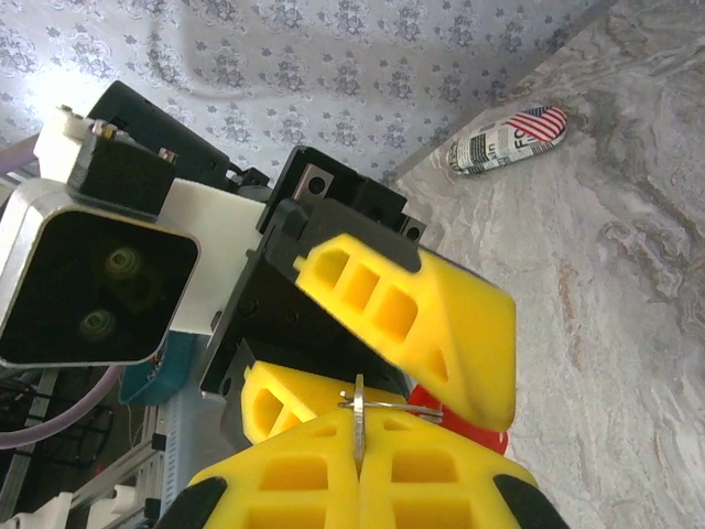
(1) camera to pixel (x=258, y=473) distance pls
(in mm) Roughly is fine.
Solution: ~66 mm.
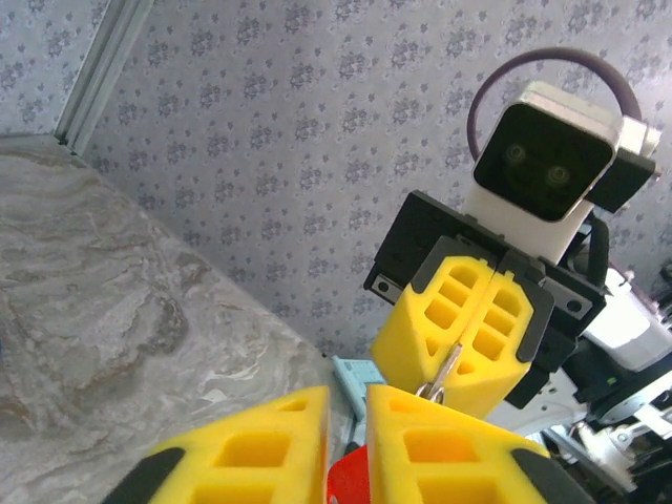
(2) camera to pixel (x=429, y=184) distance pls
(in mm) Roughly is fine.
Solution: ~718 mm.
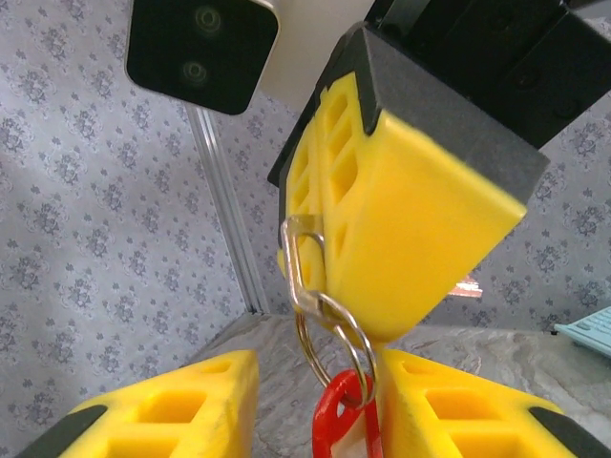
(3) camera to pixel (x=47, y=160) distance pls
(in mm) Roughly is fine.
Solution: ~581 mm.
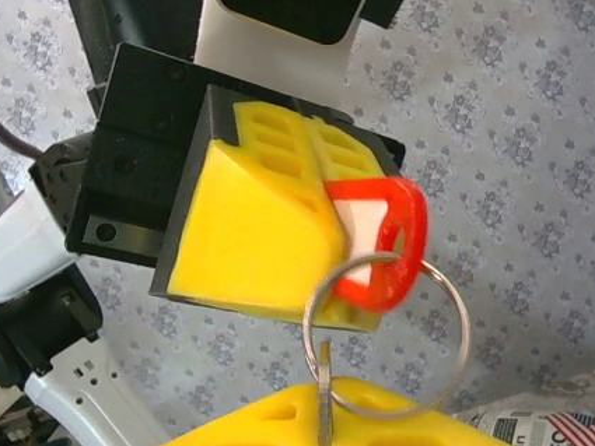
(4) camera to pixel (x=294, y=204) distance pls
(in mm) Roughly is fine.
Solution: ~103 mm.
